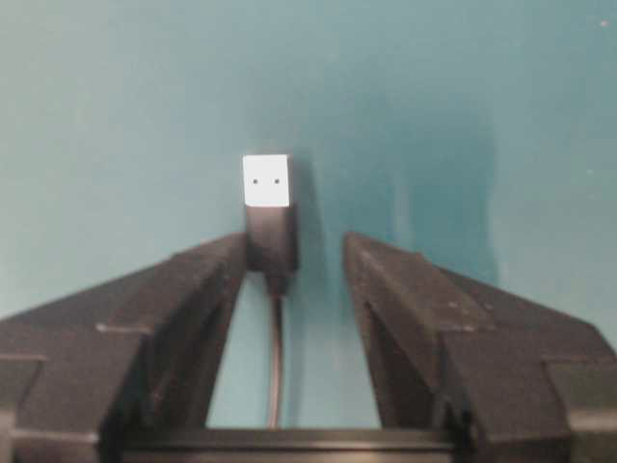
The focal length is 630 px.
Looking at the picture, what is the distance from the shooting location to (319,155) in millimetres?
171

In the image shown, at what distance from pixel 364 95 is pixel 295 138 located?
0.022 metres

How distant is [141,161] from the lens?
17.1 centimetres

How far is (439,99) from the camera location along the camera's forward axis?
0.169 metres

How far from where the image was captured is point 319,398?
0.185 m

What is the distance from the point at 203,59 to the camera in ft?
0.546

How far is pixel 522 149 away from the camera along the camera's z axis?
171mm

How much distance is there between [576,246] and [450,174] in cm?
4.1

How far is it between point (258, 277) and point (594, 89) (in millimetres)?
104

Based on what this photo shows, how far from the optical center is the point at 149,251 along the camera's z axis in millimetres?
176

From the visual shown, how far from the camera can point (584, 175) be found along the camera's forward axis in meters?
0.172

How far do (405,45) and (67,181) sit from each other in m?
0.099

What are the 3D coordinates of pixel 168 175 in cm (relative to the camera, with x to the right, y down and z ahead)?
(-3.7, -1.8, 17.2)

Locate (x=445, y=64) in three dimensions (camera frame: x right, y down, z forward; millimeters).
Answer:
(38, -47, 167)

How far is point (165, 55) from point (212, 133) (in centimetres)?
2.4

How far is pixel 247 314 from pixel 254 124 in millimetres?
53

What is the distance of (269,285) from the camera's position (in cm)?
16.5

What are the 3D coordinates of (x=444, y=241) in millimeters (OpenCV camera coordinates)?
(39, 0, 175)
